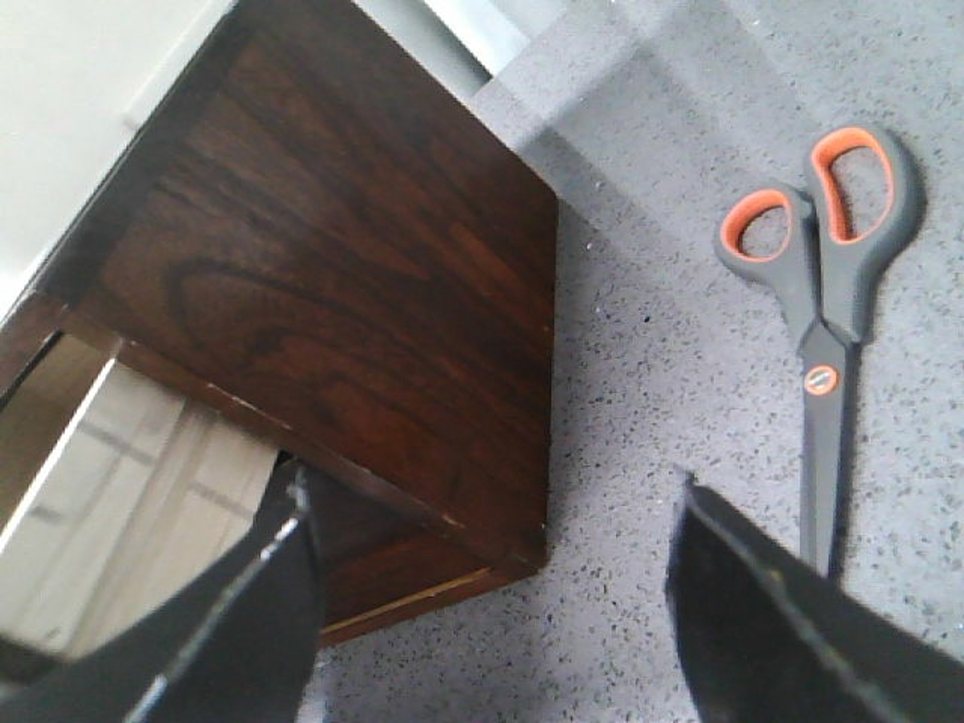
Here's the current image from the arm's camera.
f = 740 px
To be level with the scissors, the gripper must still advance 0.164 metres.
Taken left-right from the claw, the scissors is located 0.121 metres right.
